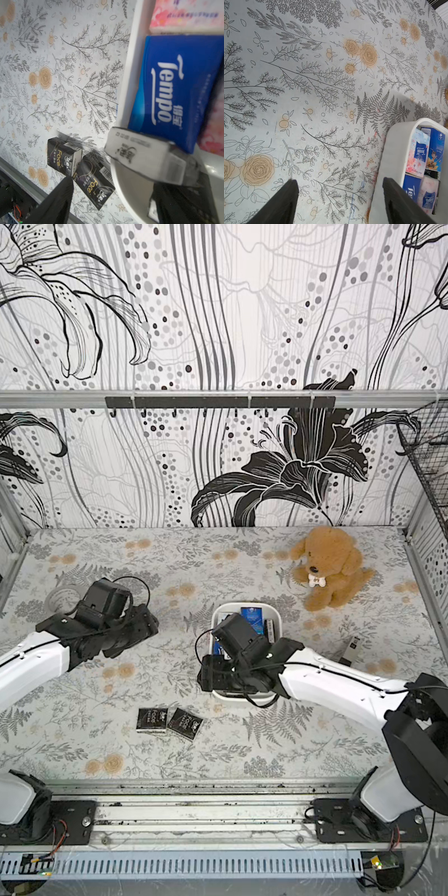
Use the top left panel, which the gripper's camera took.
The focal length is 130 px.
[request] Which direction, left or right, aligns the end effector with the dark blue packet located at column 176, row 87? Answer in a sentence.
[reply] With respect to the fingers, the dark blue packet located at column 176, row 87 is located on the right.
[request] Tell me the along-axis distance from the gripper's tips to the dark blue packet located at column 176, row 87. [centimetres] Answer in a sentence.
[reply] To be level with the dark blue packet located at column 176, row 87, the gripper must still advance 2.1 centimeters.
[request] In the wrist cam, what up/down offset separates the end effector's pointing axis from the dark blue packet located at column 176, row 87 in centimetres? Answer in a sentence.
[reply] Relative to where the jaws point in the wrist view, the dark blue packet located at column 176, row 87 is 6.4 centimeters up.
